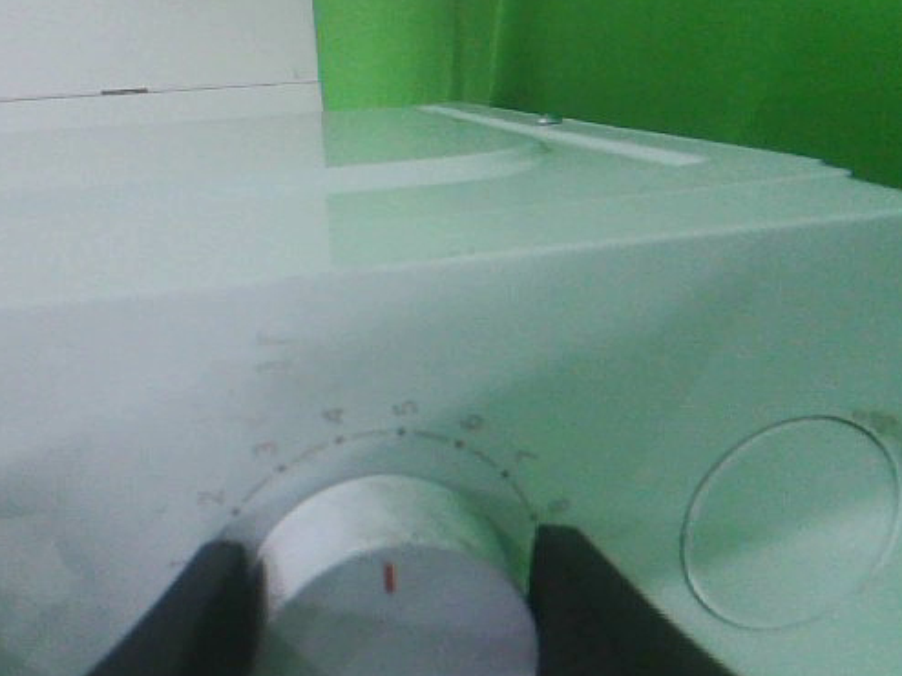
**How far does the round button lie from the point of view of this shot (cm)? Round it. Answer in a sentence.**
It's roughly 13 cm from the lens.

**Width of the round button please. (Unit: cm) Round it. Tell me briefly.**
Around 3 cm across.

